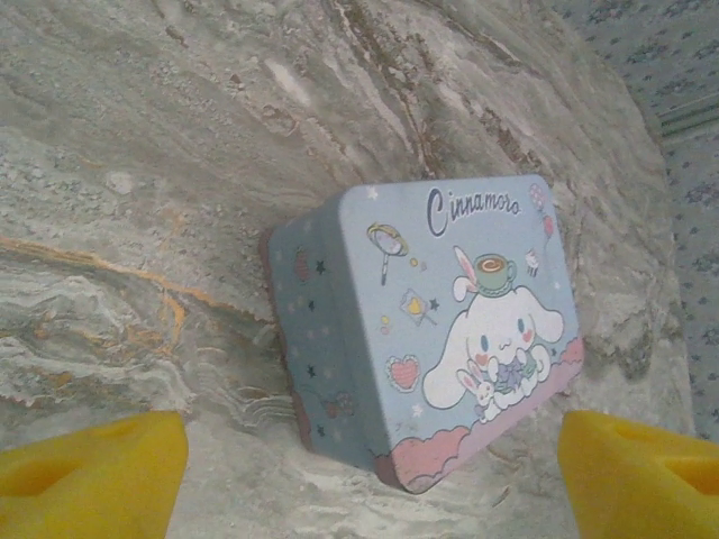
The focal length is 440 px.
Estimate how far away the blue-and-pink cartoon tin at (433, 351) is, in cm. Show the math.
True size ≈ 12.7 cm
Edges: (397, 183), (458, 465)
Apparent size = sqrt((458 - 397)^2 + (465 - 183)^2) = 289 px
Depth = focal length * true size / apparent size = 440 * 12.7 / 289 = 19.3 cm
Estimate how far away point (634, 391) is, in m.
0.502
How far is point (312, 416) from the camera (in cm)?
21.5
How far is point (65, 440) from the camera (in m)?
0.075
